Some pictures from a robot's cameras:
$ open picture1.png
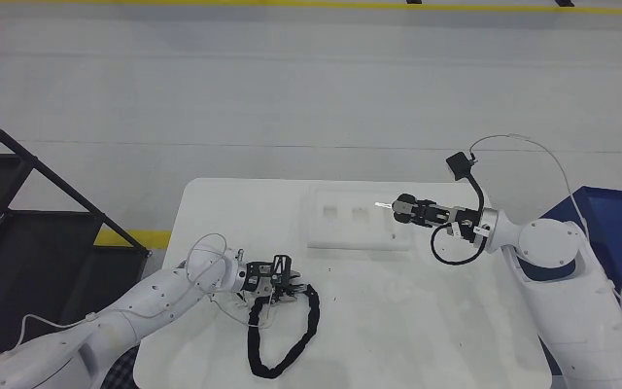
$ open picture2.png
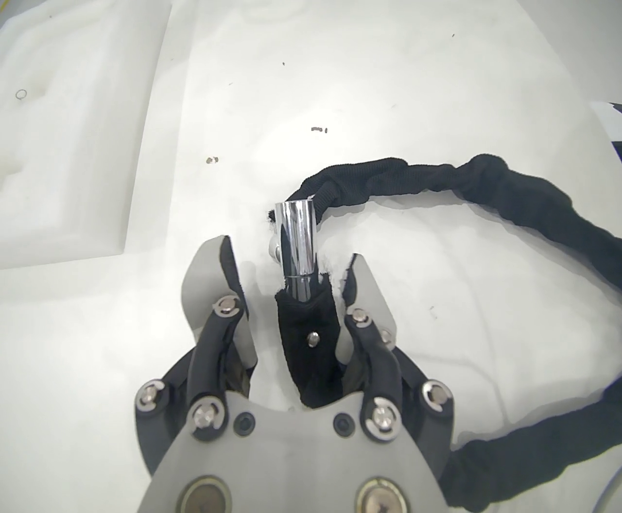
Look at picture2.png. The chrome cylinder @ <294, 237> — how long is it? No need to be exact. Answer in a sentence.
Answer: The actual length of the chrome cylinder @ <294, 237> is close to 5 cm.
